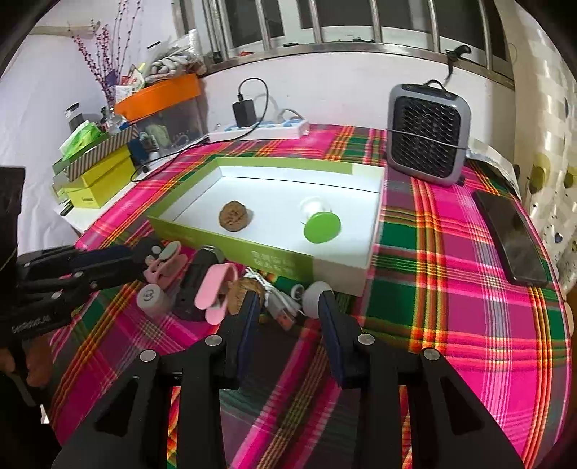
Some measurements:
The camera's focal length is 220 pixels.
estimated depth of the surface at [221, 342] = 0.075 m
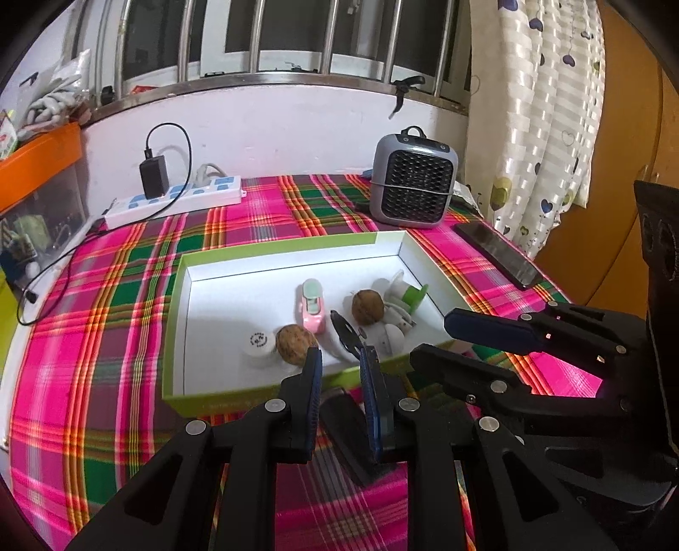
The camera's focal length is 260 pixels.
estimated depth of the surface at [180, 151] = 0.376 m
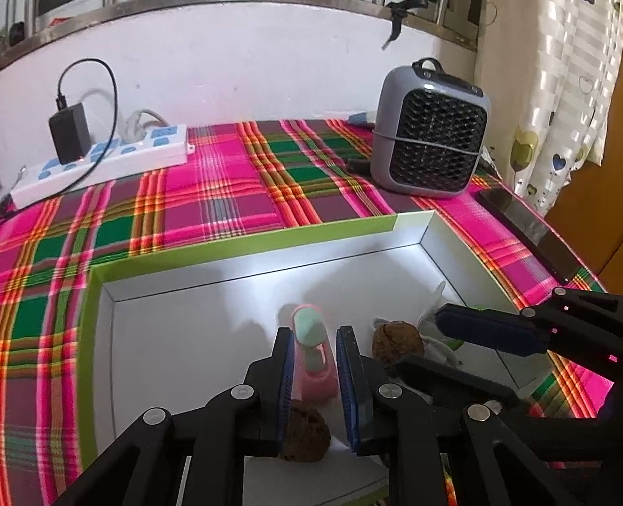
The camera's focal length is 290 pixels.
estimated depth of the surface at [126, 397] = 0.115 m
